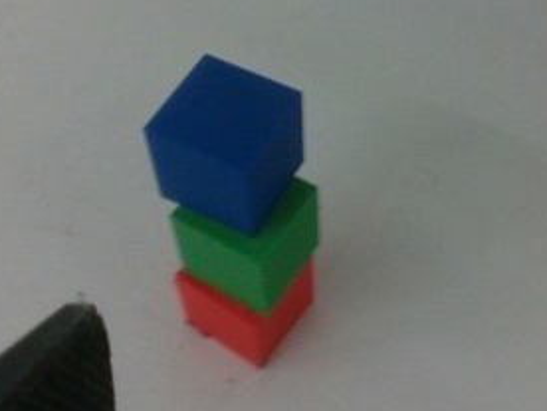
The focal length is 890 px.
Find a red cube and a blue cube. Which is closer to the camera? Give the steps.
Red cube: at (240, 314), depth ~ 43.0 cm
Blue cube: at (224, 136), depth ~ 36.9 cm
Comparison: 36.9 < 43.0
Closer: blue cube
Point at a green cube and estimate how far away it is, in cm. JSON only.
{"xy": [250, 249], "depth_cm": 39.3}
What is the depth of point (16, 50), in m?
0.60
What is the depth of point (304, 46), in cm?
61.6
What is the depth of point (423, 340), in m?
0.48
